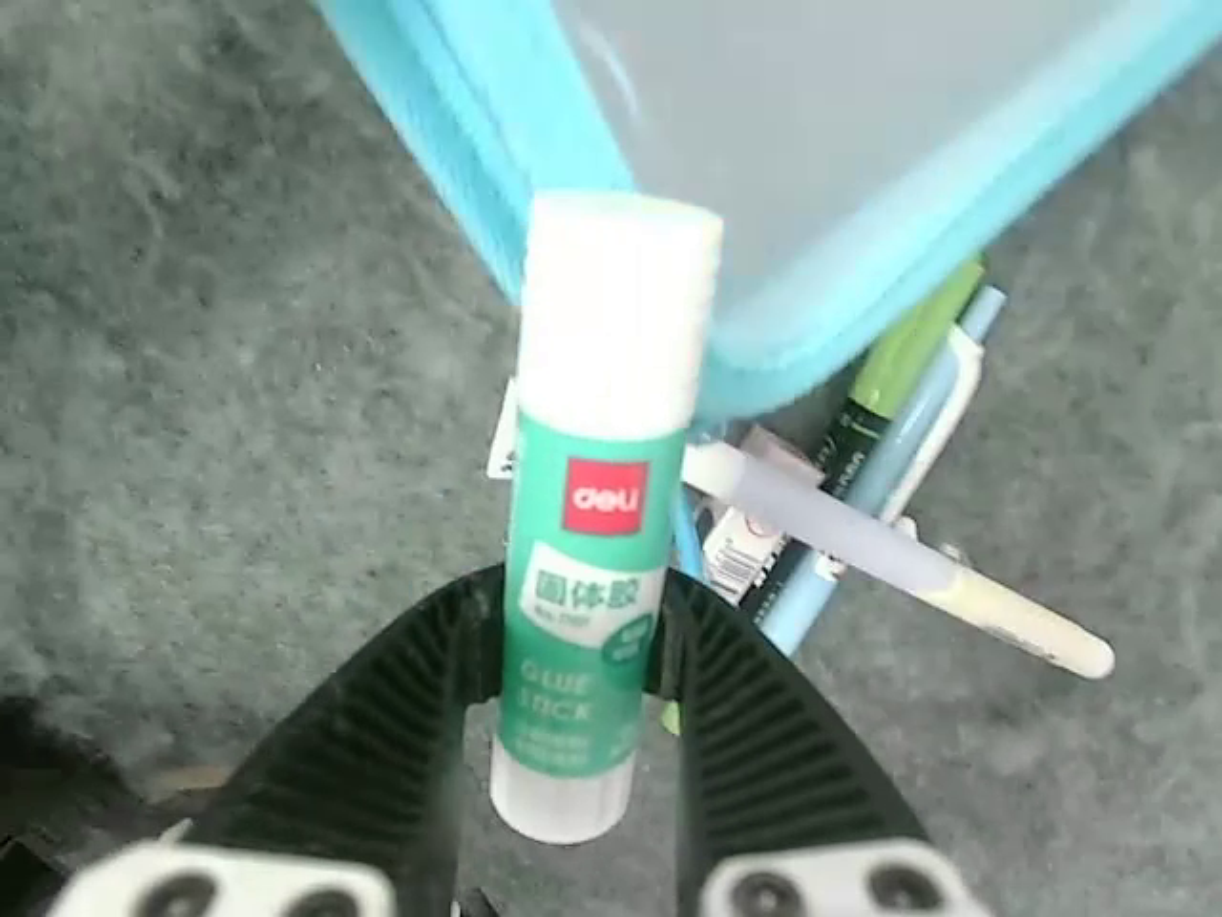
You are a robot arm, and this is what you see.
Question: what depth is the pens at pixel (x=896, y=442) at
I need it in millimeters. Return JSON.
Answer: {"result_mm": 200}

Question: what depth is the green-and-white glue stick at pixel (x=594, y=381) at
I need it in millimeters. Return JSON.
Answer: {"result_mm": 98}

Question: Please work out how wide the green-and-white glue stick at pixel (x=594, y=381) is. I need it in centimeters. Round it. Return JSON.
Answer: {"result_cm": 2}

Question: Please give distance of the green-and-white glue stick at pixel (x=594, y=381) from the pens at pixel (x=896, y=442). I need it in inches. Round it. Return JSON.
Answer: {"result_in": 5}

